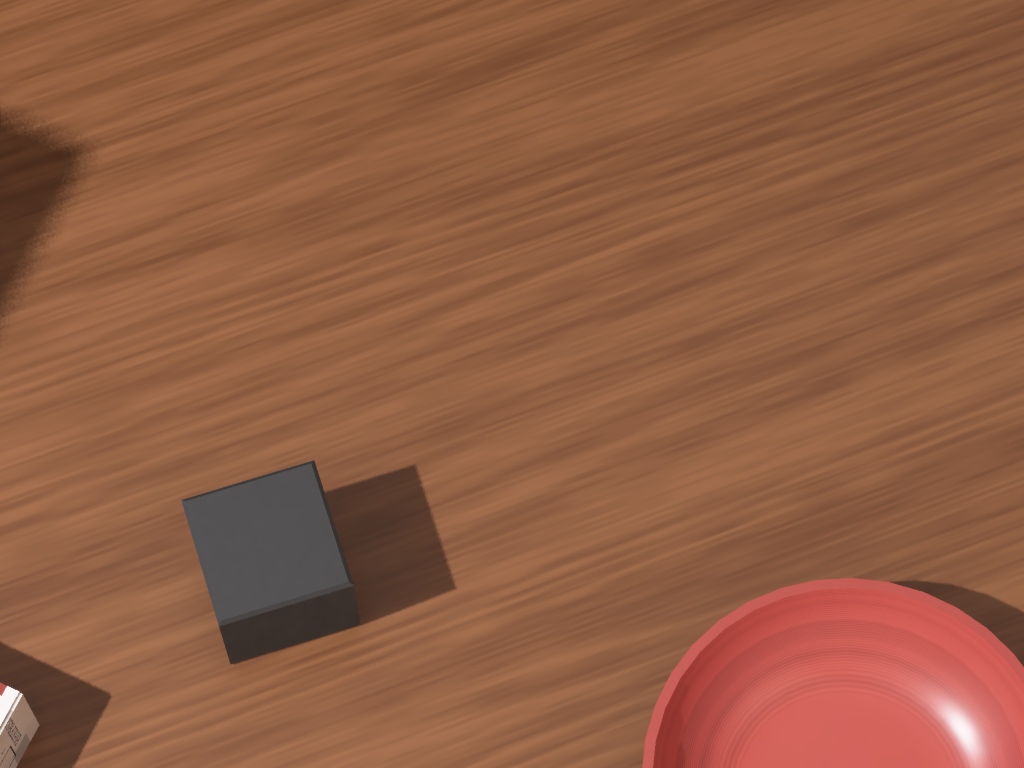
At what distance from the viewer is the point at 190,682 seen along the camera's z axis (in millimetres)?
920

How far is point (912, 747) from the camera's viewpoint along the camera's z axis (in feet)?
2.978

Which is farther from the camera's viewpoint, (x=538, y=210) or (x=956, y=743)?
(x=538, y=210)

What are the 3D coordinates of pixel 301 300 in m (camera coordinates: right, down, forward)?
(-0.065, -0.026, 0.965)

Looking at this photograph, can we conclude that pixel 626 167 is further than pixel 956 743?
Yes

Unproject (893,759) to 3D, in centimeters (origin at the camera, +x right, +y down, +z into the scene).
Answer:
(11.1, 10.9, 90.7)

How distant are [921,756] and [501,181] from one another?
22.3cm

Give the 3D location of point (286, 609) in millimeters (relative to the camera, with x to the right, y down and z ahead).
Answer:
(-64, 64, 891)

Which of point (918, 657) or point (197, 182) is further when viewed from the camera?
point (197, 182)

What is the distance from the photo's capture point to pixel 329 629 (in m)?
0.920

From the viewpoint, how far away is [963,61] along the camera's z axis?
995 millimetres

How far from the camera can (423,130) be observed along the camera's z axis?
3.237ft

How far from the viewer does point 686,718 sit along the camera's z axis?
898 millimetres

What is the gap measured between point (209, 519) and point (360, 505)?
0.060m

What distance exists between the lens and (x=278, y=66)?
3.265 feet

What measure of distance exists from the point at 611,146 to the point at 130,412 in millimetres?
173

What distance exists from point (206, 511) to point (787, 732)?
180mm

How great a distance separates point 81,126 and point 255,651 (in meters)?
0.185

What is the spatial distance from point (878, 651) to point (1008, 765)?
0.050 metres

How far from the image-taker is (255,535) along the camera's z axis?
0.895 m

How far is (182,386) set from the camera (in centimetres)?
95.5
